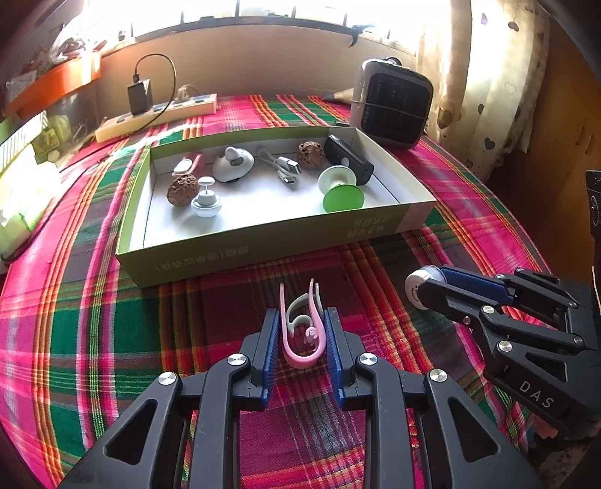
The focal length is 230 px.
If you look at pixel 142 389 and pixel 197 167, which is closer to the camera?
pixel 142 389

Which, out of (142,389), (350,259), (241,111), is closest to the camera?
(142,389)

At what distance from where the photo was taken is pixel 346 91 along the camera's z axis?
1.419 feet

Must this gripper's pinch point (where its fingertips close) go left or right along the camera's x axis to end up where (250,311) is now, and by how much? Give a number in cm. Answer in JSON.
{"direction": "left", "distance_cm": 3.0}

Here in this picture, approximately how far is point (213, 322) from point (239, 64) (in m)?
0.590

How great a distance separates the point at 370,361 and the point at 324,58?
0.661m

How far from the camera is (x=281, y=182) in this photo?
0.212 meters

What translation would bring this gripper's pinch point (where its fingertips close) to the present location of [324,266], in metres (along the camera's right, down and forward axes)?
(0.017, -0.028, 0.029)

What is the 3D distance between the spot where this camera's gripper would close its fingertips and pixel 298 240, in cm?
4.8

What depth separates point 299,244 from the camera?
0.497ft

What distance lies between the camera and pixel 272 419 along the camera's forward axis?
0.316ft

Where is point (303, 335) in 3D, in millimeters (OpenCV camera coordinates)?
(1, 42, 117)

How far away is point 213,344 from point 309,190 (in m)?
0.155

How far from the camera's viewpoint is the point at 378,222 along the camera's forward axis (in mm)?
162

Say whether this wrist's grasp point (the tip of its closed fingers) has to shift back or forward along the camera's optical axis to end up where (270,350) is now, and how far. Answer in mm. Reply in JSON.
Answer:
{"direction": "back", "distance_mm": 44}

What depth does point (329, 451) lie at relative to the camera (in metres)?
0.087

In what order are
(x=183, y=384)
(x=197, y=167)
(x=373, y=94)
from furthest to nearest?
(x=373, y=94) > (x=197, y=167) > (x=183, y=384)

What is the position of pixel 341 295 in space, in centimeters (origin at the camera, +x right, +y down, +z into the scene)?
(2.6, 2.6, 14.7)

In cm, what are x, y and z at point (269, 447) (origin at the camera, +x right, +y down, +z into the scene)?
(-1.5, 9.6, 8.6)

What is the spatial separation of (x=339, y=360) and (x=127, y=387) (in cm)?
12.1

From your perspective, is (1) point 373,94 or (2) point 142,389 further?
(1) point 373,94

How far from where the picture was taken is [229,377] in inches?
2.68

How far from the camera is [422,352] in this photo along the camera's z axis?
12.6cm

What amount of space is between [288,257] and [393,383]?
111 millimetres

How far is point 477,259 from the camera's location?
0.186 metres

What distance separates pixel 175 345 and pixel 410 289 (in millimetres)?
150
